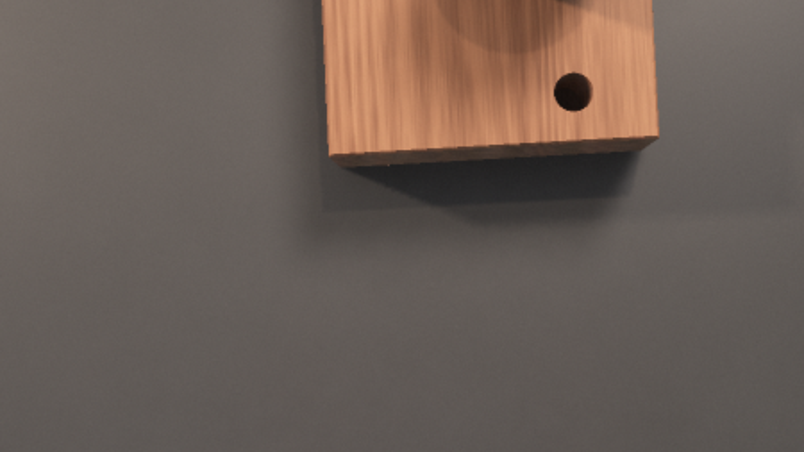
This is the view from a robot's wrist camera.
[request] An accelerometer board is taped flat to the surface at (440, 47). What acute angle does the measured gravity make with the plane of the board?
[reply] 90°
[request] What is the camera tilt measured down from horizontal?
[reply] 85°
